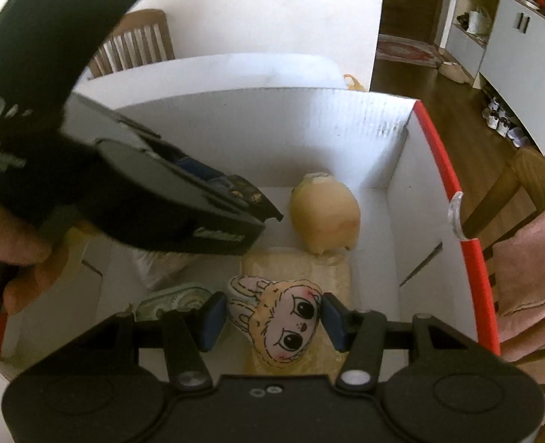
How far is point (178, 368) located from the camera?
58 mm

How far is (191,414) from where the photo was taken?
0.044 meters

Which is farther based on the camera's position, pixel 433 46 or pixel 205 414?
pixel 433 46

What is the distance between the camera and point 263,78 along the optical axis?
1.209 feet

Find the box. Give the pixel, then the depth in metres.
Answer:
(404, 217), 0.198 metres

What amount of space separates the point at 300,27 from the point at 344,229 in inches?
42.05

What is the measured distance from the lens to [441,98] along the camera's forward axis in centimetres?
151.8

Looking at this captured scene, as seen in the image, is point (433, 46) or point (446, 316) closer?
point (446, 316)

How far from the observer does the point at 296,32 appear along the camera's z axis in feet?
3.056

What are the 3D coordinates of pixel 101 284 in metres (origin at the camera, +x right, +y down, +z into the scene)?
(-0.154, 0.054, 0.214)

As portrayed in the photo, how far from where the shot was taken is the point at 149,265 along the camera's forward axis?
0.198 meters

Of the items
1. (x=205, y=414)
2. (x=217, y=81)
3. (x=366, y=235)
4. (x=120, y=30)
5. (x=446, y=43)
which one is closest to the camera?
(x=205, y=414)

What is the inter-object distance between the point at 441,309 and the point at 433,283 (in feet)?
0.062

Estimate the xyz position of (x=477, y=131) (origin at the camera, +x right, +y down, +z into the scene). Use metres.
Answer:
(1.274, -0.583, 1.345)

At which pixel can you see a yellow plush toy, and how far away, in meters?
(324, 212), 0.176 meters

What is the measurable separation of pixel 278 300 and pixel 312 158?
13.8 centimetres

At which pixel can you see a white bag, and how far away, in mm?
(158, 270), 198 mm

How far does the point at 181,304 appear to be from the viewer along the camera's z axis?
190 mm

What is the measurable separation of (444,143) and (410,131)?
143.6cm

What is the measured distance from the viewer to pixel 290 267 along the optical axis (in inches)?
7.40
